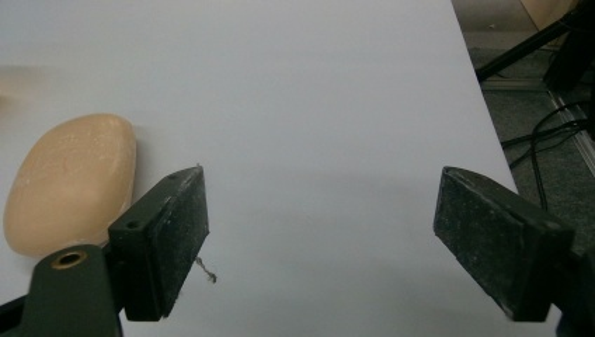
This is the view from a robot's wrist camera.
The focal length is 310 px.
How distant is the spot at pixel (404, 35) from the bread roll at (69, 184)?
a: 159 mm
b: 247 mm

b

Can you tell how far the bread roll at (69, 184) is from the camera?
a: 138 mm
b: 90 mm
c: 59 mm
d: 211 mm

a

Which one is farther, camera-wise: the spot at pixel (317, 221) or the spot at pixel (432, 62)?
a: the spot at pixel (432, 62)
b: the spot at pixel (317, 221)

a

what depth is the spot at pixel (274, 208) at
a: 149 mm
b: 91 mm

a

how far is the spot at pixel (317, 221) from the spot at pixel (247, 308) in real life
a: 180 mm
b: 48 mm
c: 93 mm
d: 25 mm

b

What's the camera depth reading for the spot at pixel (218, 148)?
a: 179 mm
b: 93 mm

a

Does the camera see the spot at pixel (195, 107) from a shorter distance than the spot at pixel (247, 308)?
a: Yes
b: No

b

